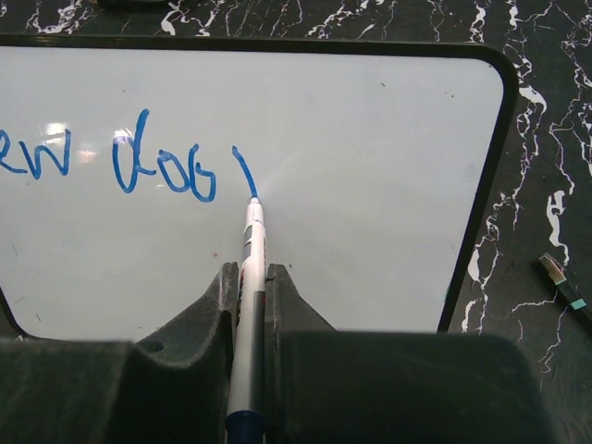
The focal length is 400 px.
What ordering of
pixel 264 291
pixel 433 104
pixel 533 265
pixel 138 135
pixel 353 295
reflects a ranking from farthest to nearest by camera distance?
pixel 533 265
pixel 353 295
pixel 138 135
pixel 433 104
pixel 264 291

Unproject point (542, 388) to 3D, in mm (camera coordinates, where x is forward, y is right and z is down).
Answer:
(285, 172, 117)

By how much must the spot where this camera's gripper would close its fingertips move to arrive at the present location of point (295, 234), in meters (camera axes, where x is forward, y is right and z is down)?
(0.069, 0.015, -0.012)

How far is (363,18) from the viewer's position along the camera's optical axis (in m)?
0.444

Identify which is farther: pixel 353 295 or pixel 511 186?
pixel 511 186

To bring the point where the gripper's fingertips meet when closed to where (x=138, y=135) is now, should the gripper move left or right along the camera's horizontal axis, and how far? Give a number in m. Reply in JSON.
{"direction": "left", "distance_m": 0.063}

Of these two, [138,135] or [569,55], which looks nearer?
[138,135]

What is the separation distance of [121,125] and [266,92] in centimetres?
7.5

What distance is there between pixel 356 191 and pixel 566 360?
0.719 feet

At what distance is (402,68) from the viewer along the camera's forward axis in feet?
0.555

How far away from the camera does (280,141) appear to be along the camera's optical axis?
191 millimetres

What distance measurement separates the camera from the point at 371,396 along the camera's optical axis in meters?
0.031

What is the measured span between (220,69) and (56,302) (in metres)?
0.199

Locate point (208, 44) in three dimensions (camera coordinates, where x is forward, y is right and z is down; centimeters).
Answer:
(17.0, -3.8, -7.6)

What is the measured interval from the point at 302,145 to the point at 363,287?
0.298 ft

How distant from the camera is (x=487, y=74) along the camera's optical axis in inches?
6.58

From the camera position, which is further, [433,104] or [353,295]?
[353,295]

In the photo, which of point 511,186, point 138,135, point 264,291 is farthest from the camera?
point 511,186

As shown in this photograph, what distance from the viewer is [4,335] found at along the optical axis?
0.312 meters

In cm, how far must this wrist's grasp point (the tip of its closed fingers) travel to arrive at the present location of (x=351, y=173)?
7.6

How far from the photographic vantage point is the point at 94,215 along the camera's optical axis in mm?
224

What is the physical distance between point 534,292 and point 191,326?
308 mm

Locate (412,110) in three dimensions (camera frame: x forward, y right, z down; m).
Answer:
(0.178, 0.050, -0.049)

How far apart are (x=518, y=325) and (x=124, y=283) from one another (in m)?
0.282

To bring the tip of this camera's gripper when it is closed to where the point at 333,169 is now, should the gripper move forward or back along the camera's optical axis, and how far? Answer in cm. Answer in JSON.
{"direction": "forward", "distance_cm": 4.7}

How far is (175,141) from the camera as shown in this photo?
0.196m

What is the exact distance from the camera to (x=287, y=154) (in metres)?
0.194
